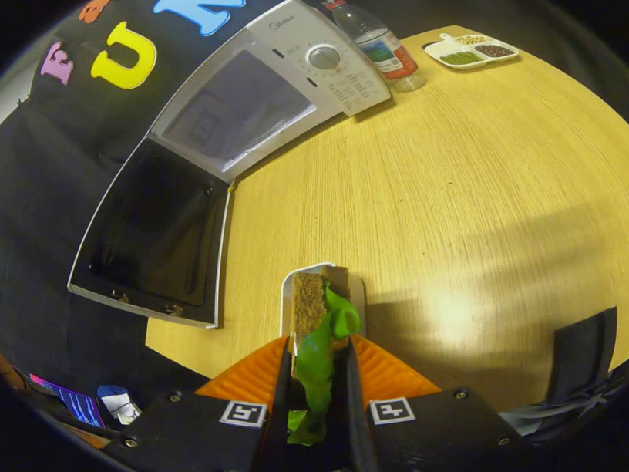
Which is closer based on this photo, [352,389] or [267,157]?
[352,389]

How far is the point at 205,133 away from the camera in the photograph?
41.2 centimetres

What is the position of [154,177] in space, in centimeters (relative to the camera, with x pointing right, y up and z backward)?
(-28.6, 12.0, -37.6)

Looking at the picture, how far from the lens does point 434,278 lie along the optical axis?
194 millimetres

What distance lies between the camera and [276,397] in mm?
74

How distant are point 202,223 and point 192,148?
0.184 meters

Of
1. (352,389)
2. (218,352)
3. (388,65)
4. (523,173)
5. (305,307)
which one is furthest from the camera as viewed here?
(218,352)

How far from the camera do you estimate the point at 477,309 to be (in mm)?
158

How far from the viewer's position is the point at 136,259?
30.2cm

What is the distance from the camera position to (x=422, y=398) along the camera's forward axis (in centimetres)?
6.1

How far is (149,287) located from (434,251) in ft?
1.196

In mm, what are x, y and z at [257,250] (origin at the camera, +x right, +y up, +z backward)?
(-88, -25, -385)

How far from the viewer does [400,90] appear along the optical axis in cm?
31.2

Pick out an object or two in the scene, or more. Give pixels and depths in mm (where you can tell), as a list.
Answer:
- bottle (379, 44)
- wooden table (473, 198): 195 mm
- open microwave (250, 106): 358 mm
- sandwich (317, 330): 111 mm

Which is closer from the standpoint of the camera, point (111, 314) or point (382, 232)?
point (382, 232)

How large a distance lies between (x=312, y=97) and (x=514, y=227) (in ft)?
1.075

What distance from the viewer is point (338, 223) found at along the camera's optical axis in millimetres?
295

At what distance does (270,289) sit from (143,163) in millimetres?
341
